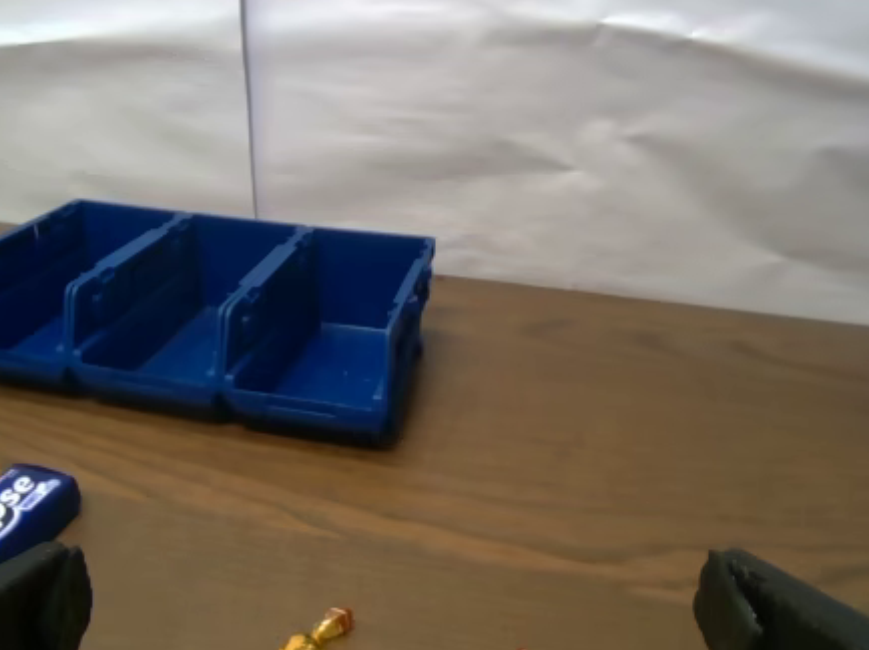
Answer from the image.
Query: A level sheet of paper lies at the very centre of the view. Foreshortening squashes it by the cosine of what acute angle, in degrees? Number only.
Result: 62
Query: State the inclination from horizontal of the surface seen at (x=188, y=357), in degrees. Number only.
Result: 3
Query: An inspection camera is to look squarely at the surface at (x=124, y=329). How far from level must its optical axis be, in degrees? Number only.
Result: 6
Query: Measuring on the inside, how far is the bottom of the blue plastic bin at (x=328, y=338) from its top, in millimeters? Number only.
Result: 77
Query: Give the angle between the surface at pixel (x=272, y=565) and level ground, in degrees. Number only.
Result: 0
